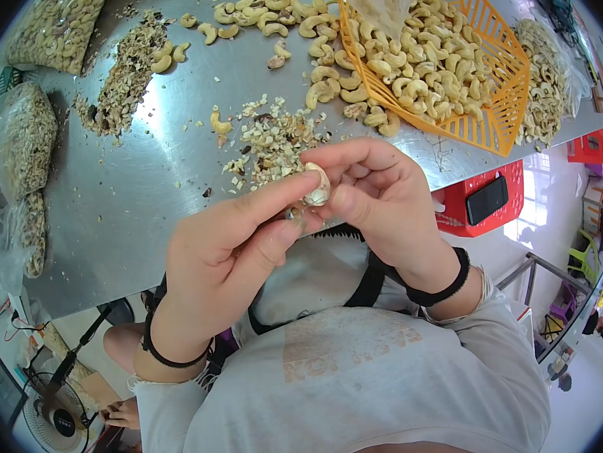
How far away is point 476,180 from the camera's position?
0.449 metres

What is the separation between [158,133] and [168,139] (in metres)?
0.016

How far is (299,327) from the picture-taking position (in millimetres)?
218

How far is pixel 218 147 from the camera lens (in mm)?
206

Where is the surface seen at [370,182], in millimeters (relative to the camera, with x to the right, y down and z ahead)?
(46, -29, 150)

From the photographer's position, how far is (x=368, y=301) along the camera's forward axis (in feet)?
0.849

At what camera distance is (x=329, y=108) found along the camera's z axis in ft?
0.661

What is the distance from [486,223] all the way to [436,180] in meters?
0.439

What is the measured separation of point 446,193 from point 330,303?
18.20 inches

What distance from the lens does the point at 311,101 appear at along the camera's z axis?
190 millimetres

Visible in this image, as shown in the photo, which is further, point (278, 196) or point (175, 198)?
point (175, 198)

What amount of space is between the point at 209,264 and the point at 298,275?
7.60 inches

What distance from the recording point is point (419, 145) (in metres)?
0.213

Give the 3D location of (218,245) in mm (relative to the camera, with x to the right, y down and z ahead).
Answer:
(-39, 9, 104)

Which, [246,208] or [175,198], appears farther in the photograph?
[175,198]

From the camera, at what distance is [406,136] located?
0.689 ft

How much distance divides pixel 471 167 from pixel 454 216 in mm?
346

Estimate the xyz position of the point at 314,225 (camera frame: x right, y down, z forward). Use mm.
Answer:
(8, -1, 142)

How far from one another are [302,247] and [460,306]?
22.8cm

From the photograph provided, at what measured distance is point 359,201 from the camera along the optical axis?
12.1 cm

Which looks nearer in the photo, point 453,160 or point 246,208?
point 246,208
